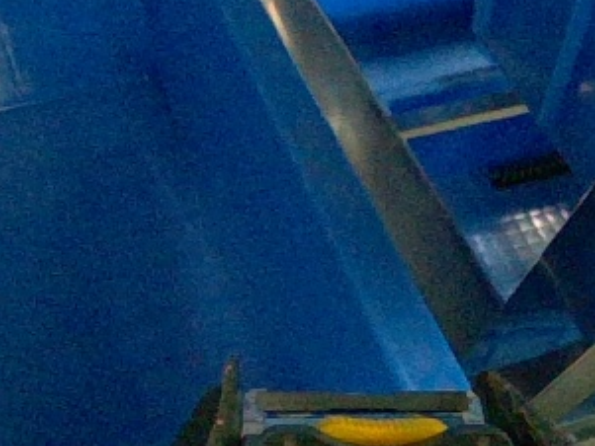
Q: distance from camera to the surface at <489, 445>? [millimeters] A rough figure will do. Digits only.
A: 81
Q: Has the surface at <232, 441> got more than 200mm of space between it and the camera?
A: no
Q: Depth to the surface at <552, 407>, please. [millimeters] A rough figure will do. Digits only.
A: 345
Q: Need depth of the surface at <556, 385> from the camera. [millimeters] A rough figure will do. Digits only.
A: 313
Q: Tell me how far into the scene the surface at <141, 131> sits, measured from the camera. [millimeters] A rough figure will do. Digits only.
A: 506
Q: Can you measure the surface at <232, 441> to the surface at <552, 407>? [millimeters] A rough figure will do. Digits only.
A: 292
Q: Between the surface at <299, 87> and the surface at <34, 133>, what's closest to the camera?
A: surface at <299, 87>
